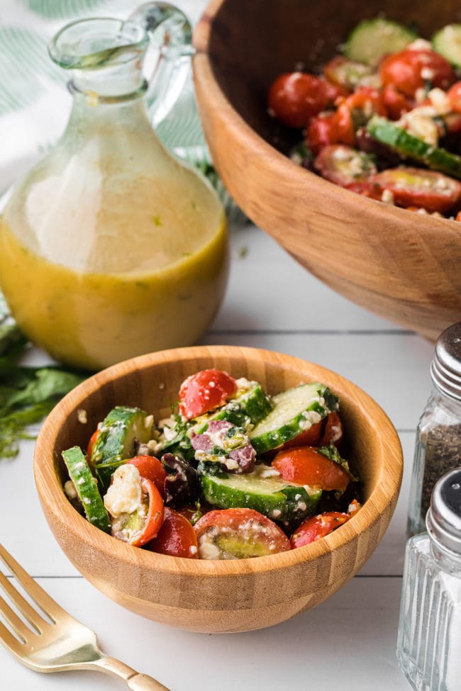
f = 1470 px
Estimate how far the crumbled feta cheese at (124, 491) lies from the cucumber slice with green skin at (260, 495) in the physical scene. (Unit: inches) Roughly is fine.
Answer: 2
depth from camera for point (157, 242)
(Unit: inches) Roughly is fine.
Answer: 29
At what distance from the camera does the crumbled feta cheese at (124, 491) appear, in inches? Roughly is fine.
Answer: 23
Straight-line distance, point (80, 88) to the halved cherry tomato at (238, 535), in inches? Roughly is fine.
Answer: 10
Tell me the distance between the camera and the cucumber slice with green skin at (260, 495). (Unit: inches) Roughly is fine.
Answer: 23
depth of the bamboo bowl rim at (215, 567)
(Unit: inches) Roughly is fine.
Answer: 22
